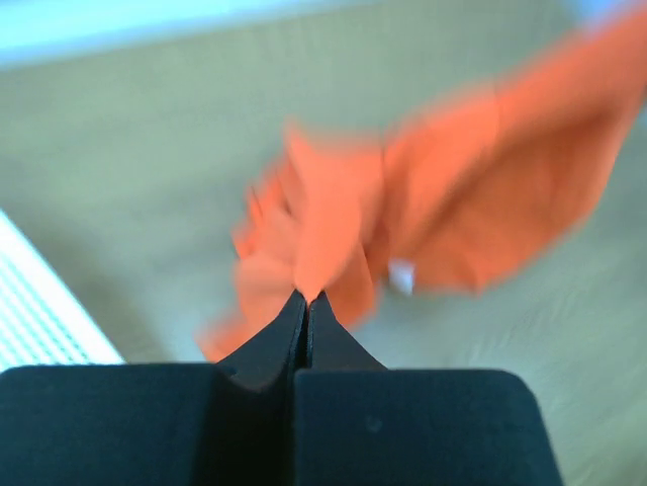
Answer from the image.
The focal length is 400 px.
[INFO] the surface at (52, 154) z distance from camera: 46 cm
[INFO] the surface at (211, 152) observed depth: 49 cm
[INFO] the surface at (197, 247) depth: 45 cm
